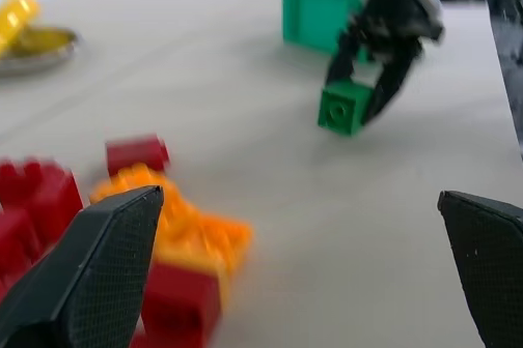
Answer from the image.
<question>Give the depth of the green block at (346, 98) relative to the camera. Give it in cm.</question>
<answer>32.3 centimeters</answer>
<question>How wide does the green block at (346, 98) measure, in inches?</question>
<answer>1.4 inches</answer>
